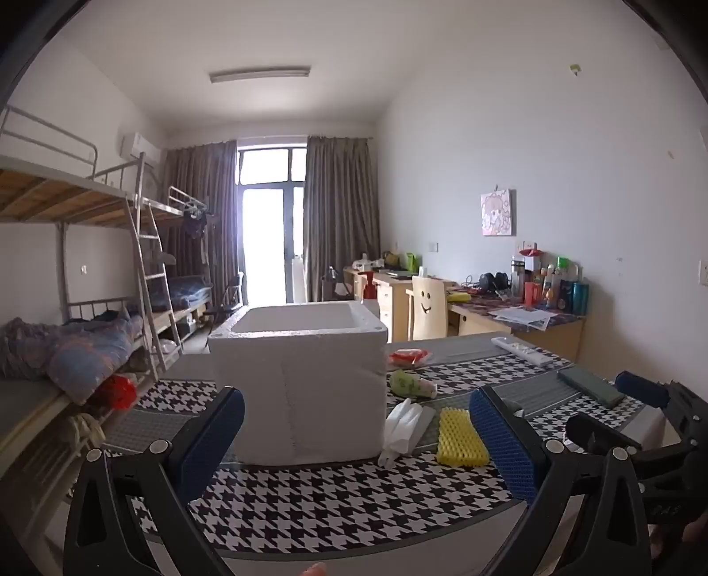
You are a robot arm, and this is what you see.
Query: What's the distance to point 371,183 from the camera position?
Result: 378.2 centimeters
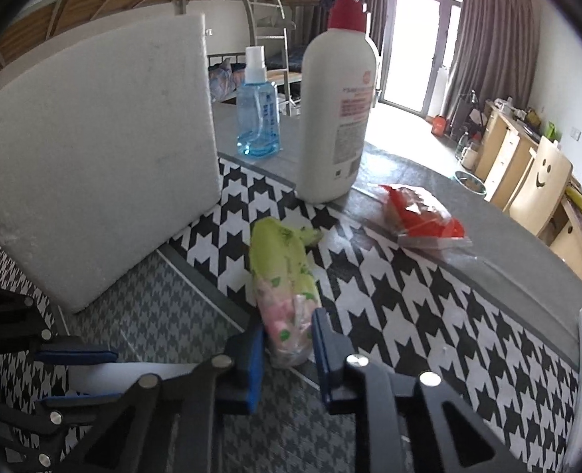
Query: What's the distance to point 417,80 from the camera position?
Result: 259.3 centimeters
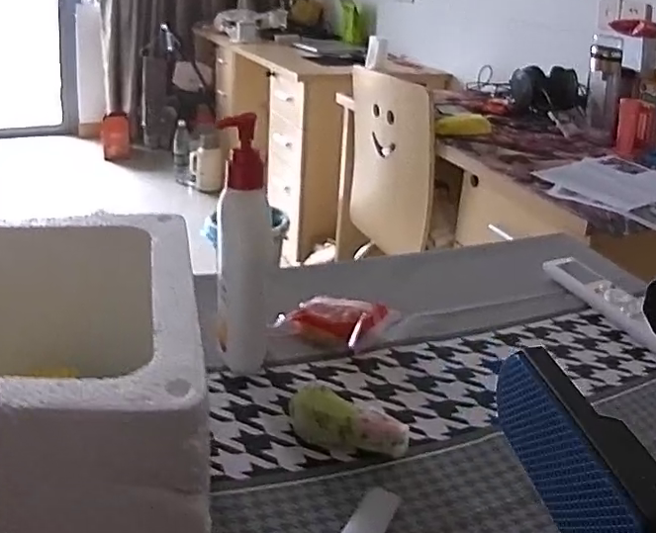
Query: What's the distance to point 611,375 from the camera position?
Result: 49.2 centimeters
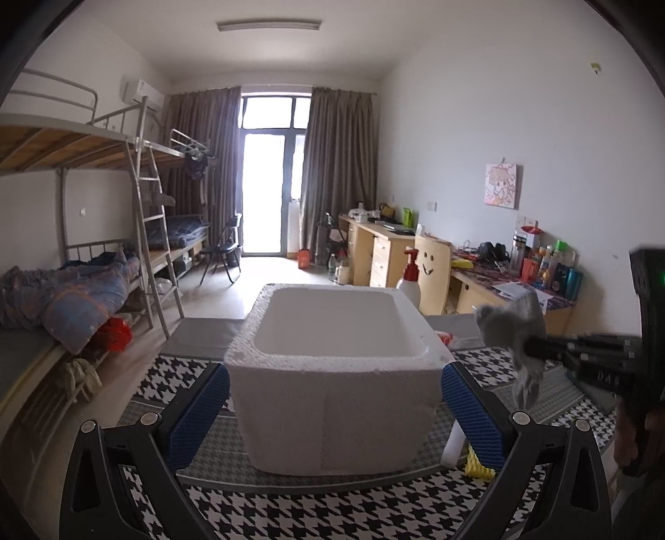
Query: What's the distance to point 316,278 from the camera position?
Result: 309.0 centimeters
